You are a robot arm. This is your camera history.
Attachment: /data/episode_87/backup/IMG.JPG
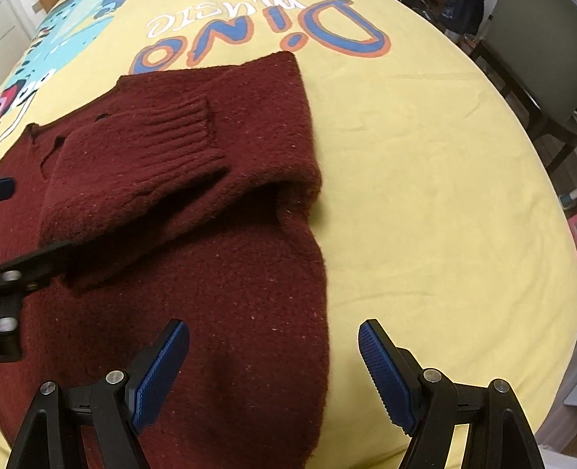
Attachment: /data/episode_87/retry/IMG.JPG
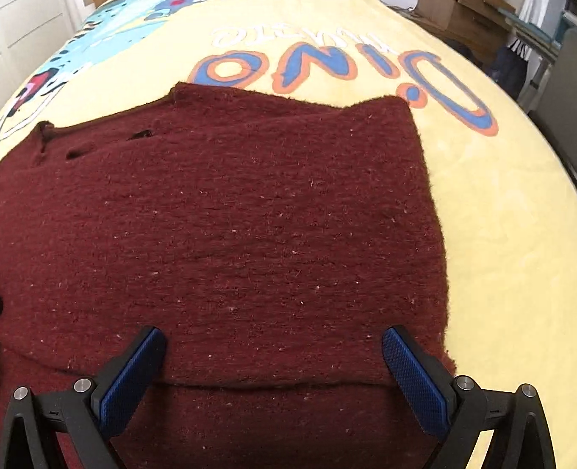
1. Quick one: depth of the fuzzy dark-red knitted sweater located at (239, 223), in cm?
The fuzzy dark-red knitted sweater located at (239, 223) sits about 12.1 cm away.
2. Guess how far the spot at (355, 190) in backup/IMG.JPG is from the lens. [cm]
Roughly 19.1 cm from the viewpoint.
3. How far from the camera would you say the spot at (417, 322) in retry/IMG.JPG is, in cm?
Roughly 9.6 cm.
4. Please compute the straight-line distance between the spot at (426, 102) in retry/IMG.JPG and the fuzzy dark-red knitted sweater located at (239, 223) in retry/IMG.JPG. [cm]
Best guess: 21.2 cm.
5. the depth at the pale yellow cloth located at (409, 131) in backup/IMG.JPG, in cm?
Somewhere near 21.1 cm.
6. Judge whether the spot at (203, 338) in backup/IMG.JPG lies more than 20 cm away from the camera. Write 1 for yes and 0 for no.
0
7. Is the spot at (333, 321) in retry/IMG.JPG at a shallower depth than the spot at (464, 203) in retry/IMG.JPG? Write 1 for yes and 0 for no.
1
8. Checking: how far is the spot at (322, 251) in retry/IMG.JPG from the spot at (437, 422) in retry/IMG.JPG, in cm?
Around 8.2 cm, point to point.
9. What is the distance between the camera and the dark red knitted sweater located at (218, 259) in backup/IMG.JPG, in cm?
Its depth is about 16.8 cm.
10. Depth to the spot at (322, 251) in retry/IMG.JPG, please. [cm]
Around 11.3 cm.
